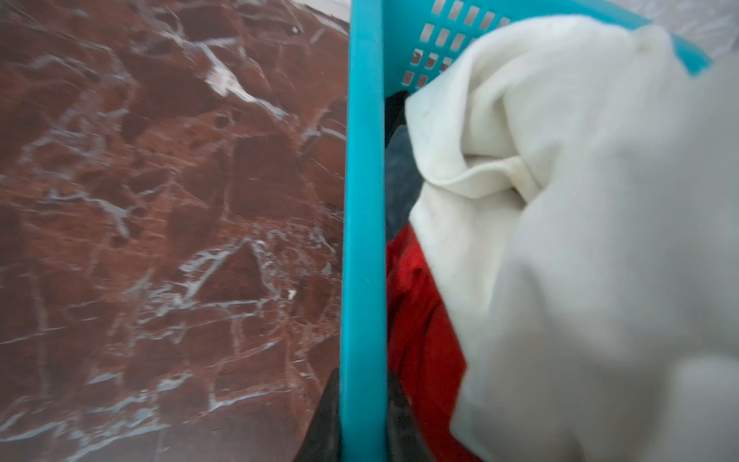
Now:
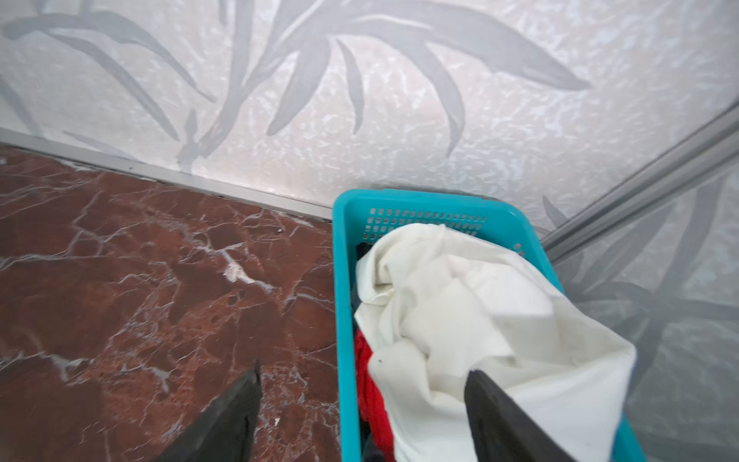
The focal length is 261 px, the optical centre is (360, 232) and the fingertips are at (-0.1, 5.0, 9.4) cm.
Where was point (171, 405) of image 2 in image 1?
[134, 255]
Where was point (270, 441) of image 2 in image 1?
[282, 317]
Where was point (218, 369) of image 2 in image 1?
[202, 215]
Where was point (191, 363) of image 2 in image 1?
[160, 202]
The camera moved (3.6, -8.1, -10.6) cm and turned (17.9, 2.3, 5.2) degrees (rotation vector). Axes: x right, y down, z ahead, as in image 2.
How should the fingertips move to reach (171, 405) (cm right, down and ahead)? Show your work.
Match in image 1: (134, 255)
Lens distortion: small
Corrected for the turn = (134, 255) rotated by (-17.9, -2.3, -5.2) degrees = (99, 370)
Parallax in x = 99 - 171 = -72 px
Pixels from centre = 99 - 360 = -261 px
Depth = (focal length * move right - pixels from centre * move ahead) / parallax = (261 * 3.6 - (-261) * (-10.6)) / (-72) = (939.6 - 2766.6) / (-72) = -1827 / (-72) = 25.4 cm
Right of the camera: about -18.4 cm
Down from the camera: about 15.9 cm
Offset = (right, down, depth) - fingertips = (-18.4, 15.9, 25.4) - (-0.1, 5.0, 9.4) = (-18.3, 10.9, 16.0) cm
Is that point where the fingertips would close? no
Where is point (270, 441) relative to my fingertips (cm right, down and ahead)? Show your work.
Match in image 1: (282, 317)
Lens distortion: small
Corrected for the turn = (282, 317) rotated by (-17.9, -2.3, -5.2) degrees = (269, 433)
Parallax in y = 433 - 441 = -8 px, too small to triangulate
Depth: about 25.5 cm
Right of the camera: about -8.8 cm
Down from the camera: about 19.1 cm
Offset = (right, down, depth) - fingertips = (-8.8, 19.1, 25.5) - (-0.1, 5.0, 9.4) = (-8.7, 14.1, 16.1) cm
Is that point where the fingertips would close? no
